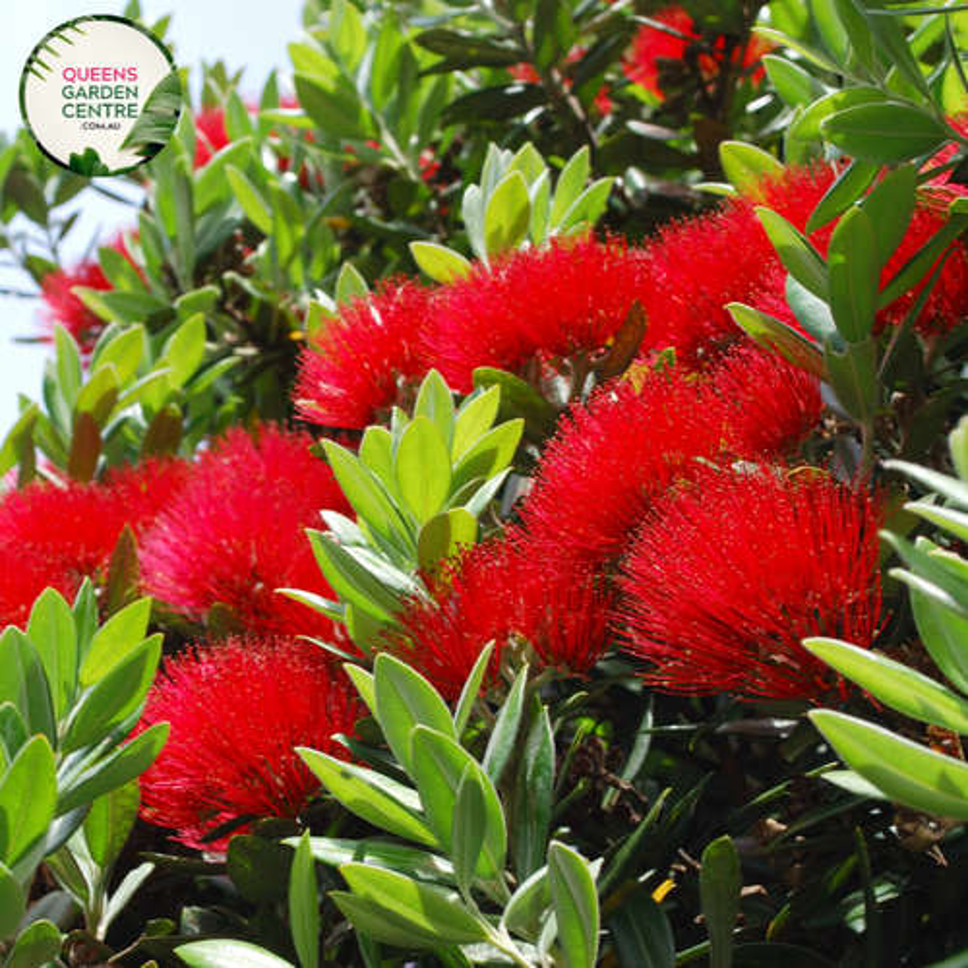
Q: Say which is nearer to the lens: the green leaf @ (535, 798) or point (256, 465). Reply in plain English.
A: Weighing the green leaf @ (535, 798) against point (256, 465) for camera distance, the nearer is the green leaf @ (535, 798).
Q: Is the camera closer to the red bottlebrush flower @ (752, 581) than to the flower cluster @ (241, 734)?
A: yes
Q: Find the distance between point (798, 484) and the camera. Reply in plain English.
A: The estimated depth of point (798, 484) from the camera is 51.6 cm.
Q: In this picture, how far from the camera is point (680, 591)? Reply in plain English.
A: Point (680, 591) appears at a camera distance of 50.4 cm.
